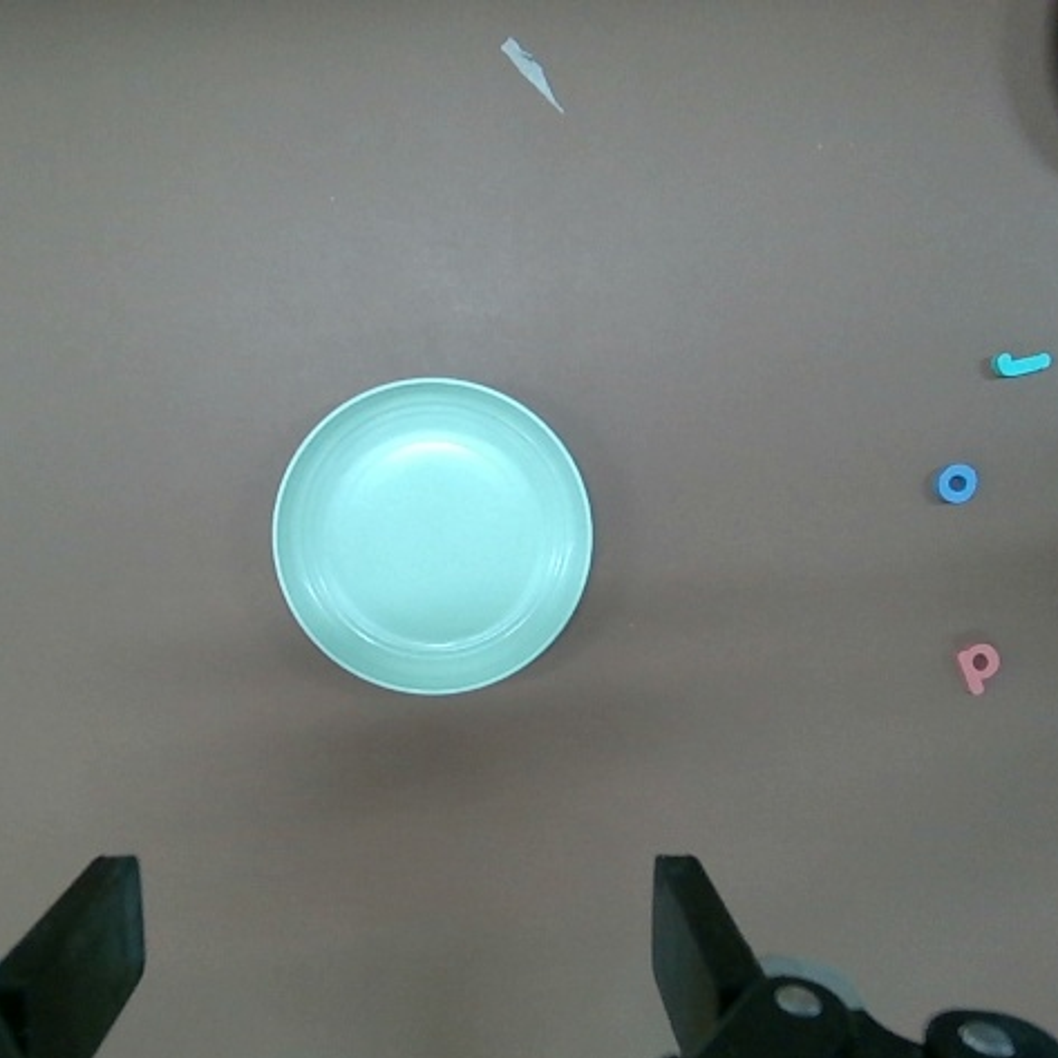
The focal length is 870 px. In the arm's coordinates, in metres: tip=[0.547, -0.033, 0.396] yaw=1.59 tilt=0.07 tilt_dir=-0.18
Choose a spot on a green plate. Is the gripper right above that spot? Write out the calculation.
Green plate: at (432, 533)
Going straight down, the gripper lands at: (447, 545)
Offset right in the image ≈ -0.009 m
Offset up in the image ≈ 0.007 m
Image right, in the arm's axes = (cos(yaw), sin(yaw)) = (cos(1.59), sin(1.59)) = (-0.019, 1.000)
Image up, in the arm's axes = (-sin(yaw), cos(yaw)) = (-1.000, -0.019)
Move = offset right × image right + offset up × image up = -0.009 × (-0.019, 1.000) + 0.007 × (-1.000, -0.019) = (-0.007, -0.009) m
New position = tip + move = (0.547, -0.033) + (-0.007, -0.009) = (0.540, -0.042) m
Length of the move = √((-0.007)² + (-0.009)²) = 0.011 m
Lined up (within 0.02 m)? 0.011 < 0.02, so yes
